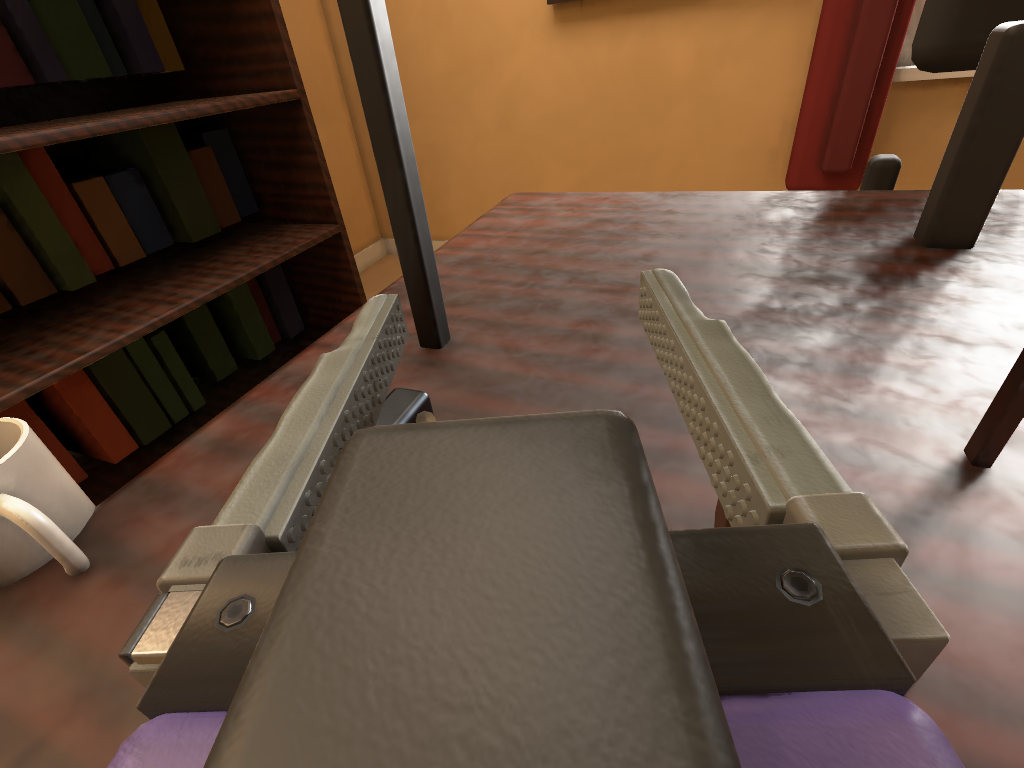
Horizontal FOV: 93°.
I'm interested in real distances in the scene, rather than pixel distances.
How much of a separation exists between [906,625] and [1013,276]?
638 millimetres

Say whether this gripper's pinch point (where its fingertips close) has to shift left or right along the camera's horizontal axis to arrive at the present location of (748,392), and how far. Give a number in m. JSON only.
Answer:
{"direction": "right", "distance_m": 0.046}

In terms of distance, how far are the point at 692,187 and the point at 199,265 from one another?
208.3 cm

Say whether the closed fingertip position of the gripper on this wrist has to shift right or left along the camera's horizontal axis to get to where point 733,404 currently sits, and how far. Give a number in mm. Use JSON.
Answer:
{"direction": "right", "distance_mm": 42}

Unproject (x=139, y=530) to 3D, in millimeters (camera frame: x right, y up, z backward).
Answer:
(-248, -97, -322)

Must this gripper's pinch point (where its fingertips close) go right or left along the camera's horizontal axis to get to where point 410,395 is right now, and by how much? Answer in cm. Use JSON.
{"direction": "left", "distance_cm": 6.3}

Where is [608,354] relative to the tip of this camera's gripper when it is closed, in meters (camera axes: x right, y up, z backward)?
(0.085, 0.000, -0.276)

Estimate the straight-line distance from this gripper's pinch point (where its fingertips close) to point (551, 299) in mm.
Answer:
389

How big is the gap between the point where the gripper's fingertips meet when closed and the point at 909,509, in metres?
0.270

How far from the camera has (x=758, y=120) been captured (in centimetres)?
205.4

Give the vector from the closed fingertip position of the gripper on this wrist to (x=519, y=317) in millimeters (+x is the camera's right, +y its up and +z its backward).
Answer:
(5, 44, -353)

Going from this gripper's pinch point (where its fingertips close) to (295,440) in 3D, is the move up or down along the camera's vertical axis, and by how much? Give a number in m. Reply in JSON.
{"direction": "down", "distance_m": 0.039}

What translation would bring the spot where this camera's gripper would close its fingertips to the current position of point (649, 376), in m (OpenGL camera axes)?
(0.113, -0.021, -0.242)

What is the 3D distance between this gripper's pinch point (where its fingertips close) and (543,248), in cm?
54.5

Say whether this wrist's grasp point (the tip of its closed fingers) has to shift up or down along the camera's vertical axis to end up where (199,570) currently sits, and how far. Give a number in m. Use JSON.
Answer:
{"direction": "down", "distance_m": 0.056}

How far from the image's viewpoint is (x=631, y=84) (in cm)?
214.5

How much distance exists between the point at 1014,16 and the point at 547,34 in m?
1.660

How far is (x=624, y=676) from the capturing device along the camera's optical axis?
0.029 metres

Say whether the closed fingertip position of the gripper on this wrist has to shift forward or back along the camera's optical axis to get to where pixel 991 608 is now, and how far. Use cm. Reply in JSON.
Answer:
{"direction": "forward", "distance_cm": 6.2}

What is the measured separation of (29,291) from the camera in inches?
51.37
